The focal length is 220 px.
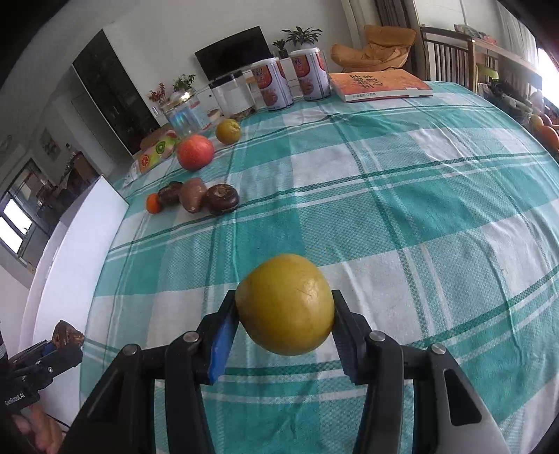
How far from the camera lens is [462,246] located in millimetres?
136

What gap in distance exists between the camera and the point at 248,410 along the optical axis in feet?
0.387

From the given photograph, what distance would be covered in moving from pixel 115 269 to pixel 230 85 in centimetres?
42.8

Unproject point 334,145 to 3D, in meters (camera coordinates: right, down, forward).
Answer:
(0.069, -0.127, 0.264)

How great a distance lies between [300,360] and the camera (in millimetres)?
133

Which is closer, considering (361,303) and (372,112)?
(361,303)

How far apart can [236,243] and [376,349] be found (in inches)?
6.81

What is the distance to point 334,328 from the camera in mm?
93

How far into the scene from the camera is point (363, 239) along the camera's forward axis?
6.84 inches

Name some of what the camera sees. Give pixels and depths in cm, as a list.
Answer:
- yellow fruit (285,309): 8.4 cm

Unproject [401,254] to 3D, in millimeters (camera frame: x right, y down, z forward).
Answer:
(96, 11, 155)

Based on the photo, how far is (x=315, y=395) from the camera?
11.5cm

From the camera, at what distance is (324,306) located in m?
0.087

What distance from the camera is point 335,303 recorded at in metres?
0.097

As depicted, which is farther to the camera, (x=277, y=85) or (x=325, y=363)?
(x=277, y=85)

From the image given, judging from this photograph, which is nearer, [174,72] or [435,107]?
[435,107]

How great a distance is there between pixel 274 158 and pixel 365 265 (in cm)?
20.0

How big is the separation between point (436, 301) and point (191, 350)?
157 millimetres
